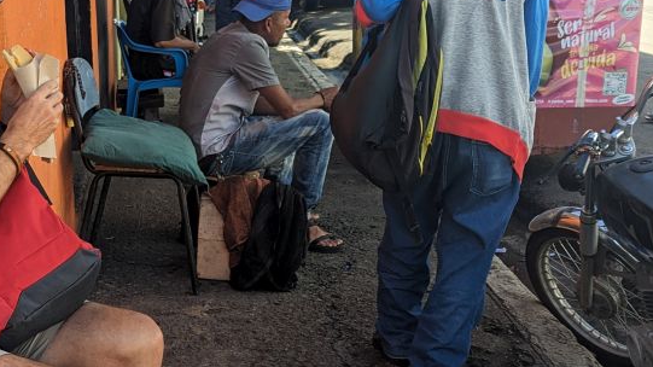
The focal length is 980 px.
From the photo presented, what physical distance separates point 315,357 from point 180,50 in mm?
3084

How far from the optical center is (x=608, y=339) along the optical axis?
3874 millimetres

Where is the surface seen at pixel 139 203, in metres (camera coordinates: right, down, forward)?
(-1.00, 0.11, 5.18)

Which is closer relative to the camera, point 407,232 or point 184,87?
point 407,232

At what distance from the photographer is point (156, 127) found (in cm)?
406

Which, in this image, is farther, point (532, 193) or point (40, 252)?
point (532, 193)

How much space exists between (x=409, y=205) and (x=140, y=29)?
3483mm

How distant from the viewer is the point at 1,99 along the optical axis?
8.23 ft

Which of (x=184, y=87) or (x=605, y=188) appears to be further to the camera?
(x=184, y=87)

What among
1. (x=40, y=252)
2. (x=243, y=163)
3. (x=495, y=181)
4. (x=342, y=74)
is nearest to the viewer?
(x=40, y=252)

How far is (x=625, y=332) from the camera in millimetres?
3538

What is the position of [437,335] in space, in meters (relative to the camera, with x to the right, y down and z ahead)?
(0.33, 0.47, 3.11)

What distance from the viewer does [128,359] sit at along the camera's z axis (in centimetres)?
221

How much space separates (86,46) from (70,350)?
3237mm

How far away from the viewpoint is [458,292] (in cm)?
311

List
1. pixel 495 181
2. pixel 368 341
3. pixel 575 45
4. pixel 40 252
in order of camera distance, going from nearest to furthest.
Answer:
pixel 40 252 < pixel 495 181 < pixel 368 341 < pixel 575 45

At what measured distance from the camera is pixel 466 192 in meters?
3.05

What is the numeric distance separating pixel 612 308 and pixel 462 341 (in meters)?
0.88

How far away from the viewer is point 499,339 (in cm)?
375

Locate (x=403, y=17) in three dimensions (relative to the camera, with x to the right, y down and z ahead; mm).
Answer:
(220, -483, 2919)

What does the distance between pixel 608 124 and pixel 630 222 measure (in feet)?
9.14

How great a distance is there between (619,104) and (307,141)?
2.32 m

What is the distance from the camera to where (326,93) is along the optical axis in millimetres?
4389
